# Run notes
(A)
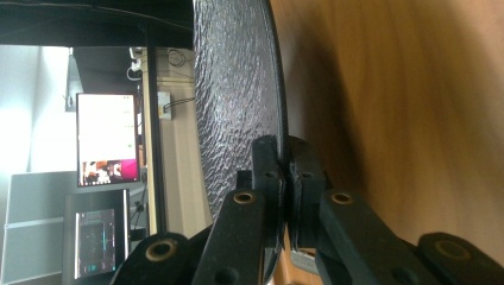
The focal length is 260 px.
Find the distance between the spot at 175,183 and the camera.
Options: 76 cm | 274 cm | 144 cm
144 cm
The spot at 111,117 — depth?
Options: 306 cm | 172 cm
172 cm
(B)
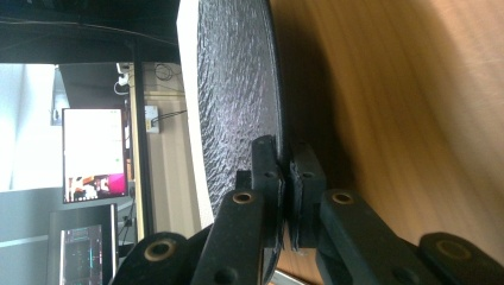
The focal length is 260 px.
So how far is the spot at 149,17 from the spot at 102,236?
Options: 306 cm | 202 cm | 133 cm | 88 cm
133 cm
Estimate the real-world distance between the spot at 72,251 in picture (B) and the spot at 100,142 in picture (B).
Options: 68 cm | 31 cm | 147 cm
68 cm
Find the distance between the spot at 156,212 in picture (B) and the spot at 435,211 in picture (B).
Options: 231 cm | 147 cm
147 cm
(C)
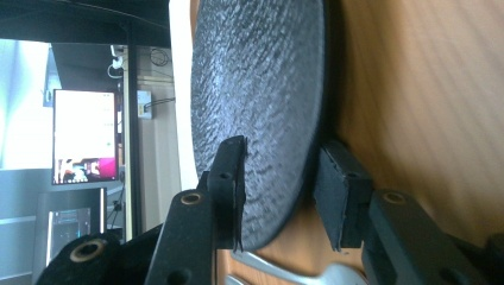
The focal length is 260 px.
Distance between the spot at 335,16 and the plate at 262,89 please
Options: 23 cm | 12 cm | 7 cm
7 cm
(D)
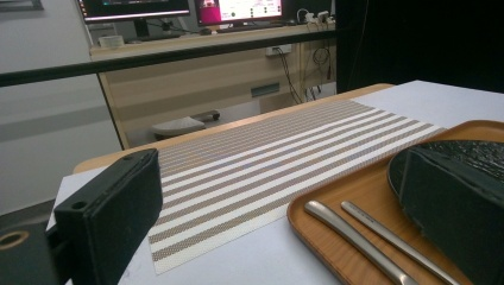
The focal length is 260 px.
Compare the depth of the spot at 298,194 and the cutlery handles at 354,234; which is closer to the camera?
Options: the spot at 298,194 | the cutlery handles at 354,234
the cutlery handles at 354,234
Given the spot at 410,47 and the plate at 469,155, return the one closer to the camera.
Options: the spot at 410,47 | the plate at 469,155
the plate at 469,155
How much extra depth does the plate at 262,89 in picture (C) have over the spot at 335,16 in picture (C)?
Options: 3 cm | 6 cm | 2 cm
6 cm
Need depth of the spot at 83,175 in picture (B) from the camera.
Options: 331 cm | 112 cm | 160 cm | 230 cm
160 cm
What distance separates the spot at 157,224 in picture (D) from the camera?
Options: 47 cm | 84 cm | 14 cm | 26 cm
26 cm
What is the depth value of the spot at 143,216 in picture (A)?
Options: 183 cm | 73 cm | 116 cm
183 cm
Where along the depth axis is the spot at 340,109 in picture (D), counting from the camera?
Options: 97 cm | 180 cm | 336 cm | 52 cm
52 cm
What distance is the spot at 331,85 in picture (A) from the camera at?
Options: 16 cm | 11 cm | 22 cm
16 cm
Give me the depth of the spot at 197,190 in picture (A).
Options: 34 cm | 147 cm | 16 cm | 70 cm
147 cm
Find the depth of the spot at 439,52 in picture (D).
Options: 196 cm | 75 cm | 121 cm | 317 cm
121 cm
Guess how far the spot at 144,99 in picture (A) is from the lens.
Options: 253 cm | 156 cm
156 cm
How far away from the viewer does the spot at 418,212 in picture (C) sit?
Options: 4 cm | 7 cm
7 cm
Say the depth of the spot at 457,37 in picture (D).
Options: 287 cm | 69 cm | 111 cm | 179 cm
111 cm
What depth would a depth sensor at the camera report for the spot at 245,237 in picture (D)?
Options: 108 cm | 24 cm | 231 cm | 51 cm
24 cm
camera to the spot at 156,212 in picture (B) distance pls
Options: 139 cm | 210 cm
139 cm
